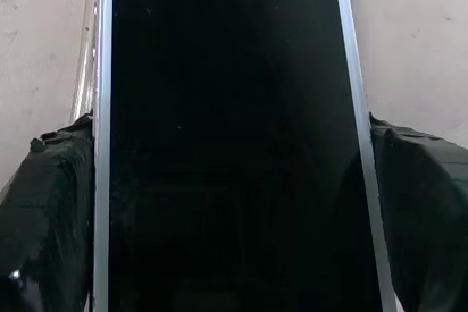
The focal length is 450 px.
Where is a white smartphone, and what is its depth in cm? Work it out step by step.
Location: (285, 210)
Edge pixels: (95, 133), (368, 133)
Size in the image = 368 - 95 = 273 px
True size ≈ 5.5 cm
Distance = focal length × true size / size in the image = 450 × 5.5 / 273 = 9.1 cm
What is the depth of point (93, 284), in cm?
7.9
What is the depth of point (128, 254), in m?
0.080
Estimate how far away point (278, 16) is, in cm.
10.0
